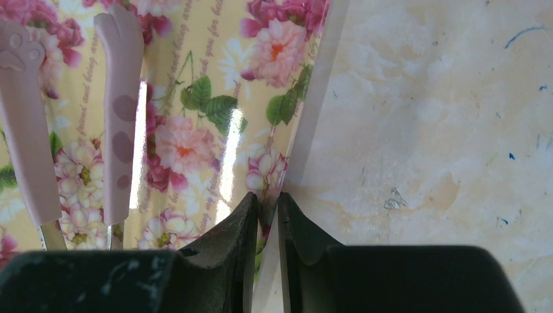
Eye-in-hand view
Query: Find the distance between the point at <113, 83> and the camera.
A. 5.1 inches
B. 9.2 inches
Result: A
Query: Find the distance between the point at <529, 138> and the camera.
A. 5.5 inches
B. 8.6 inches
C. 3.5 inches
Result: A
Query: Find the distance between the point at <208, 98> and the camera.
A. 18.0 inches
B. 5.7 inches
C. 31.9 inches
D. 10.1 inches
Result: B
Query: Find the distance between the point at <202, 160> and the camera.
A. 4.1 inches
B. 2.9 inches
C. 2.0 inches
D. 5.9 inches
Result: D
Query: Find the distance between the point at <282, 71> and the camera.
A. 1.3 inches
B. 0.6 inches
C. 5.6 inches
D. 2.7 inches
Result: C
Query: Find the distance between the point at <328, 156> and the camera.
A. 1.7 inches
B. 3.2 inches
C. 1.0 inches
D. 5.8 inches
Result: D
